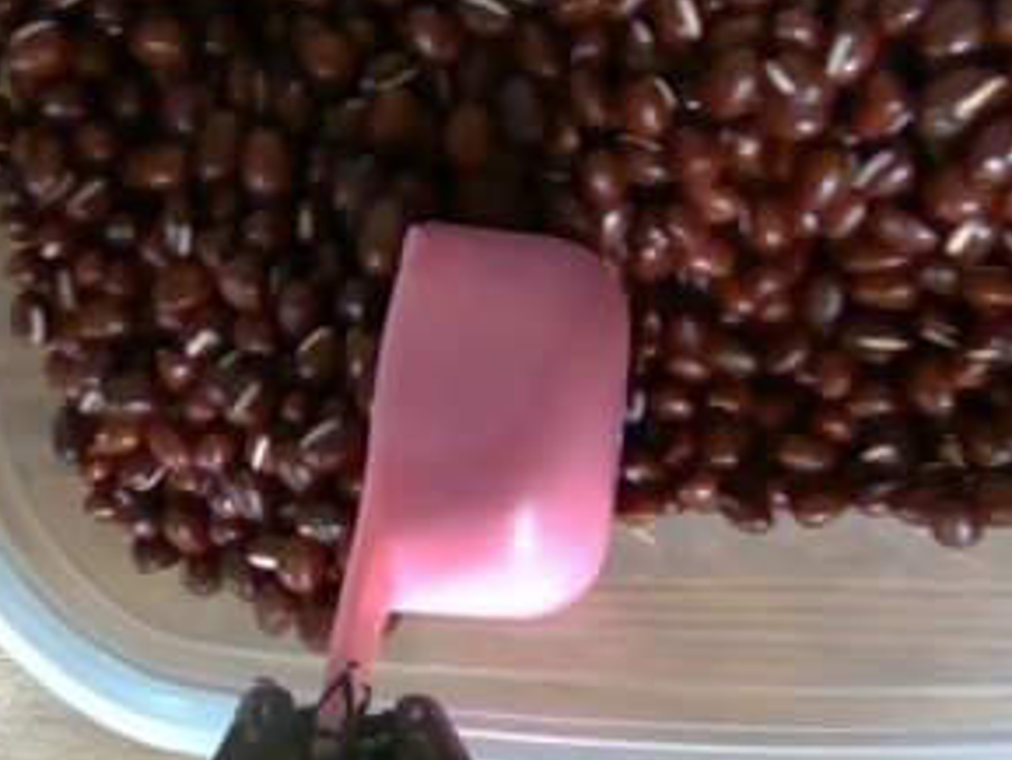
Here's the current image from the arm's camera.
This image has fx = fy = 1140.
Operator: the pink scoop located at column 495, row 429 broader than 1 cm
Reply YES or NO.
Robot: YES
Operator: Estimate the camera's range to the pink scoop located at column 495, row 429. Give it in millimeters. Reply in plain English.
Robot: From the viewpoint of this photo, the pink scoop located at column 495, row 429 is 111 mm away.
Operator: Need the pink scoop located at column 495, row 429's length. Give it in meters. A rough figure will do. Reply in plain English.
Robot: The object referred to as the pink scoop located at column 495, row 429 is roughly 0.04 m long.
